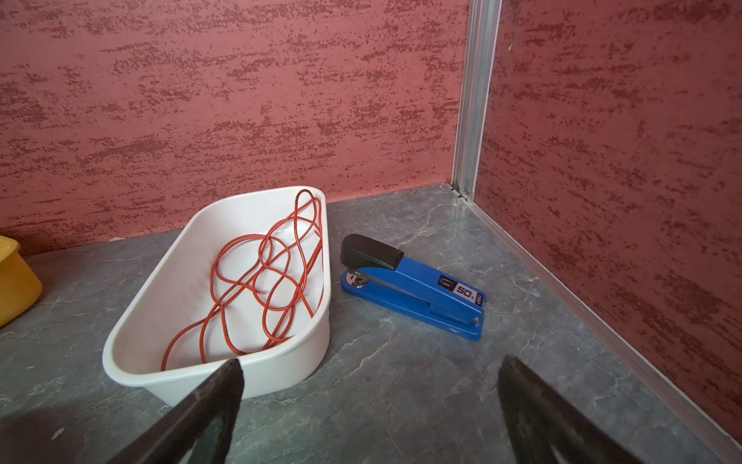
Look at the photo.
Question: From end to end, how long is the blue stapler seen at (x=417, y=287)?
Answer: Approx. 0.141 m.

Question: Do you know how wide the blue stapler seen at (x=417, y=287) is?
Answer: Approx. 0.052 m.

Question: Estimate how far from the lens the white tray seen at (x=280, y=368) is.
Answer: Approx. 0.183 m.

